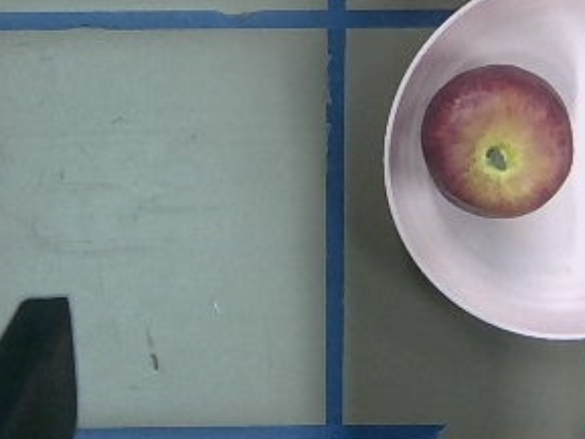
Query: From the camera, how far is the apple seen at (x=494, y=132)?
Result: Around 0.44 meters.
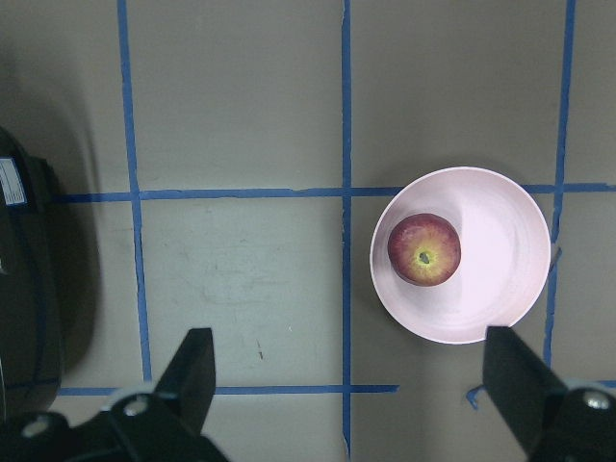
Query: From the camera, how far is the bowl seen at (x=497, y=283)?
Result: Around 0.51 meters.
